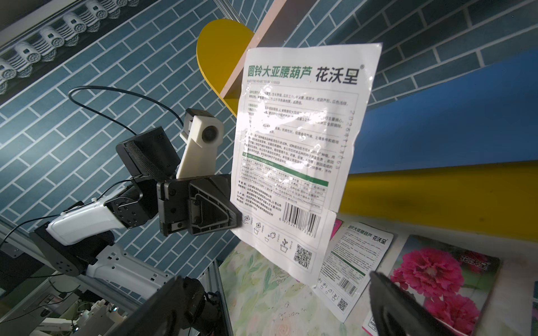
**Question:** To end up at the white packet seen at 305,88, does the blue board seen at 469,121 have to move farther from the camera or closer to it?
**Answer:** Closer

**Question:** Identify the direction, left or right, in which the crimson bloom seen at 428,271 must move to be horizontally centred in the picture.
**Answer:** Left

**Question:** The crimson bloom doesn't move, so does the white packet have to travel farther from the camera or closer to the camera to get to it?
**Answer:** Farther

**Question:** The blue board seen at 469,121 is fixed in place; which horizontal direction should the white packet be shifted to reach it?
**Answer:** Right

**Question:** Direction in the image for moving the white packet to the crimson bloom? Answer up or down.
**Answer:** Down

